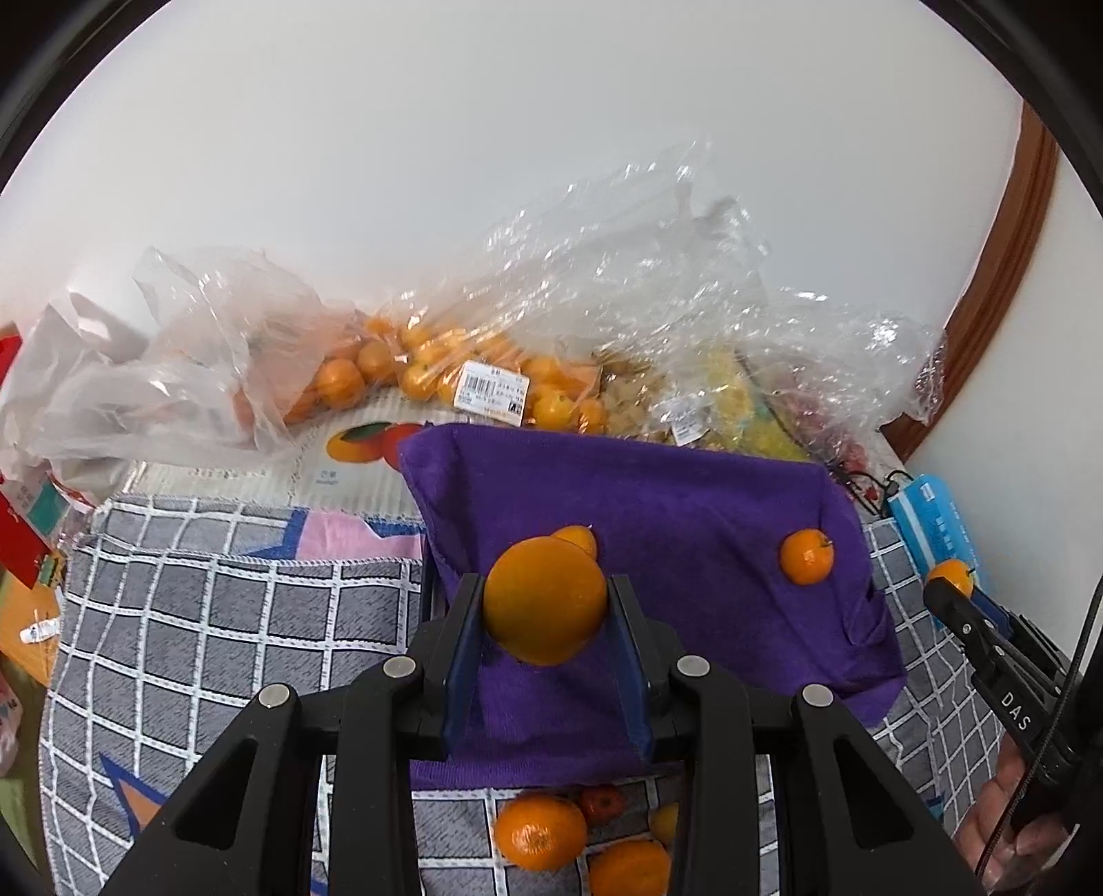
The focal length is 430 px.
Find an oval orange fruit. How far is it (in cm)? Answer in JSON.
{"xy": [545, 602], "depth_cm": 10.0}
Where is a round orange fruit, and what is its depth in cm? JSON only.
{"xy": [538, 832], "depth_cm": 13.5}
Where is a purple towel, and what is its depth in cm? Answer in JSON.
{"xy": [695, 524], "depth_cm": 29.7}
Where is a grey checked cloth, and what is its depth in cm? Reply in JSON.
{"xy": [296, 630], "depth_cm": 19.5}
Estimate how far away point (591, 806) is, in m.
0.156
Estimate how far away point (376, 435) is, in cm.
29.7
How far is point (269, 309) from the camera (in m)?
0.192
